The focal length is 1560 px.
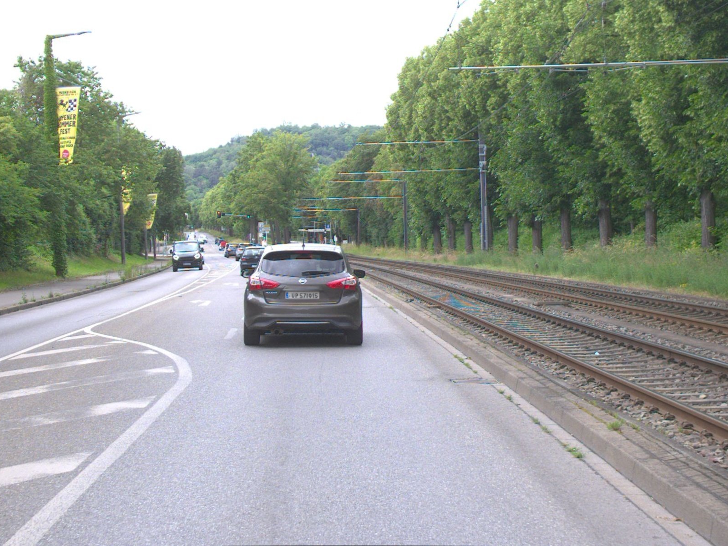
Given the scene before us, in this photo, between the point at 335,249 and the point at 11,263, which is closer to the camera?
the point at 335,249

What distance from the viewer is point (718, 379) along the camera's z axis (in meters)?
18.3

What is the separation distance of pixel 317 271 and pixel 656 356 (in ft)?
16.0

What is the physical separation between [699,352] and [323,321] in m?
5.32

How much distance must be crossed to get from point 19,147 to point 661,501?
54.4 m

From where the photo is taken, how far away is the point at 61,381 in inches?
690

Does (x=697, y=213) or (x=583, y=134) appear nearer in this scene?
(x=697, y=213)

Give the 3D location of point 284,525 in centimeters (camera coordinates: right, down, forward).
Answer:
(-44, 137, 852)

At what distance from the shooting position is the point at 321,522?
28.6 ft

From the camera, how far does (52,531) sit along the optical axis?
8.37m

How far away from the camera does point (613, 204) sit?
66407 mm

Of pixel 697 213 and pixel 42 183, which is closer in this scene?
pixel 697 213

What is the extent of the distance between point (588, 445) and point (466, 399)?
3400 mm

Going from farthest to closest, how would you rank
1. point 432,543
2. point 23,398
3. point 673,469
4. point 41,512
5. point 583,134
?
point 583,134
point 23,398
point 673,469
point 41,512
point 432,543

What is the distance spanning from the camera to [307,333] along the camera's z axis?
22.9 m

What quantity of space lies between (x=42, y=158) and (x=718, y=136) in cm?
2804

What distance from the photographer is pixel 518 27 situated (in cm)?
7387

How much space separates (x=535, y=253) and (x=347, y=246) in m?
54.8

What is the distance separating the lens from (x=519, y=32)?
7421cm

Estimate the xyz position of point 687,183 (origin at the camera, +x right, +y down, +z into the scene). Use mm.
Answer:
(11874, -3268, 57378)

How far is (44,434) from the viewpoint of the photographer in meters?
12.6

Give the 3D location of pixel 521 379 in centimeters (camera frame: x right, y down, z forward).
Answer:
(166, 112, 1646)

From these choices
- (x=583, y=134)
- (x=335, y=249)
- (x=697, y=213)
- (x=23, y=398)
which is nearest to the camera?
(x=23, y=398)
